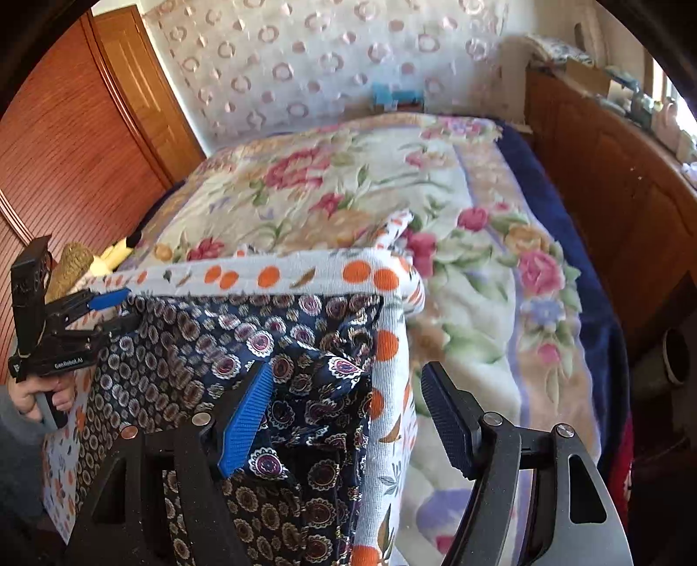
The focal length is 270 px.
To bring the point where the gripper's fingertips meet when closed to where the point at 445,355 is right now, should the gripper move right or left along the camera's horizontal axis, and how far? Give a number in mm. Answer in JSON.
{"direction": "right", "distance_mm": 157}

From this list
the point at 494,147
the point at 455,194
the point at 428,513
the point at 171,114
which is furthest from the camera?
the point at 171,114

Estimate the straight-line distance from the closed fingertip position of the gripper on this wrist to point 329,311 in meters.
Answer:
0.07

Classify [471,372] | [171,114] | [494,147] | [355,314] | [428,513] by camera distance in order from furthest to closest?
[171,114], [494,147], [471,372], [428,513], [355,314]

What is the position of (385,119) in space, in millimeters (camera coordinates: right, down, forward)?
(154, -707, 903)

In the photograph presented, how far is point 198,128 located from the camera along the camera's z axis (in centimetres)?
158.2

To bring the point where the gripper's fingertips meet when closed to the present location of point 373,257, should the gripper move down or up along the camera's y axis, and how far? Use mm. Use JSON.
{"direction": "up", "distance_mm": 68}

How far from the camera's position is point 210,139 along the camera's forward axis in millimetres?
1682

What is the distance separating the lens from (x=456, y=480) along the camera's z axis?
0.982ft

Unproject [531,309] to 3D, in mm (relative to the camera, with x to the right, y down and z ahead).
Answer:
(344, 25, 418)

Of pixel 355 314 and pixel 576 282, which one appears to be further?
pixel 576 282

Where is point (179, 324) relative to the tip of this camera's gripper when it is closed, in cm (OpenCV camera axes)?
(-13.7, -1.4, 5.8)

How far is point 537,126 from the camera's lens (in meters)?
1.04

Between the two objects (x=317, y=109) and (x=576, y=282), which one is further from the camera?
(x=317, y=109)

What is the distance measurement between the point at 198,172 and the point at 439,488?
1.37 m

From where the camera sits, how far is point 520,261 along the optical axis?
478 millimetres

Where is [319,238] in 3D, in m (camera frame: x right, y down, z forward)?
(-0.065, -0.133, 0.612)

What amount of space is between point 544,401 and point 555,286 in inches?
9.38

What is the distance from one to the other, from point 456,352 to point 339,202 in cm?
47.5

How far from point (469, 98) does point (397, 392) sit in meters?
1.79

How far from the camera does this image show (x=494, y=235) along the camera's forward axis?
526mm

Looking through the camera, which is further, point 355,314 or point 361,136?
point 361,136

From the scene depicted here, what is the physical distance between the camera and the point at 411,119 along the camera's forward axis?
0.88m

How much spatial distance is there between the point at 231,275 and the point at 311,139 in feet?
3.15

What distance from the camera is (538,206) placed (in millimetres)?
545

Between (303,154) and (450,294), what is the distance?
0.76 meters

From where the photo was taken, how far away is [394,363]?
0.534 feet
